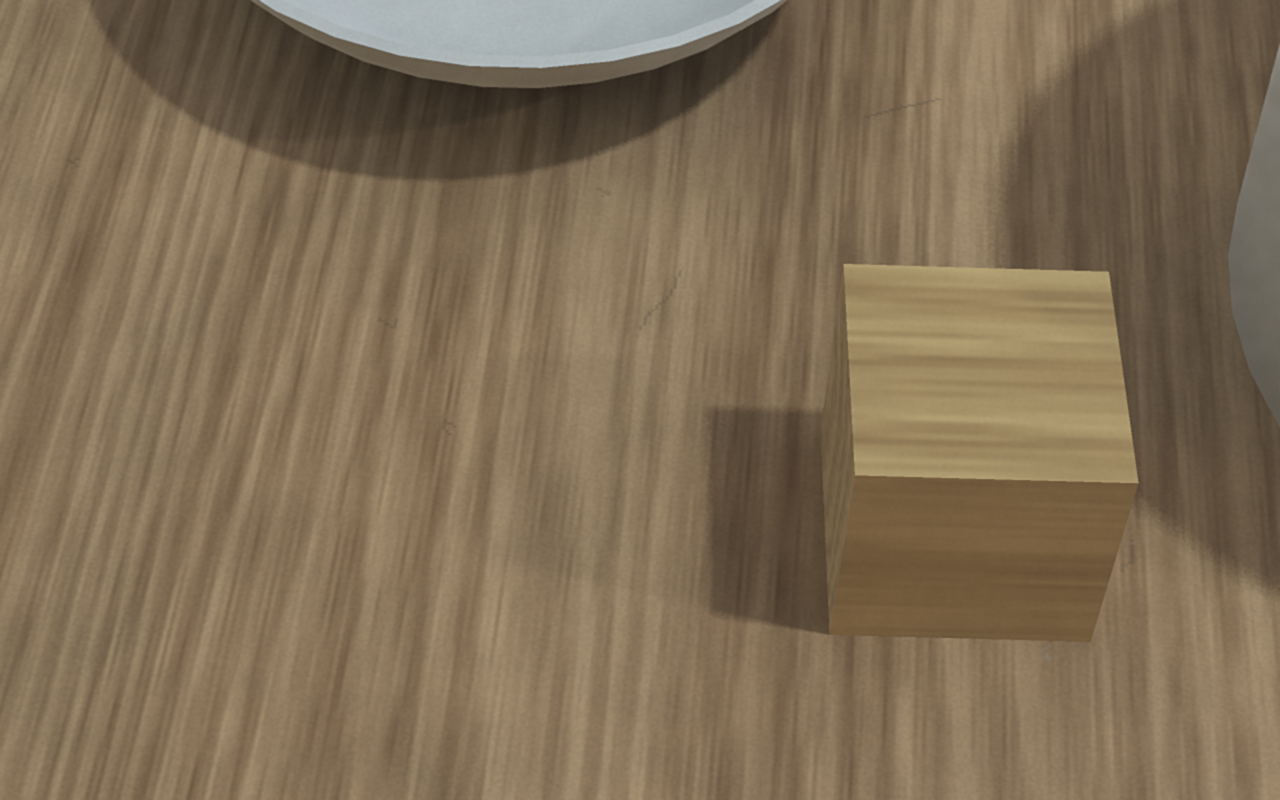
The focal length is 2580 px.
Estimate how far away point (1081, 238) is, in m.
0.496
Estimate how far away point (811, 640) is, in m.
0.436
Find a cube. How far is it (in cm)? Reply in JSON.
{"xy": [974, 453], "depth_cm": 40.6}
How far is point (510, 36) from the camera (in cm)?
52.1
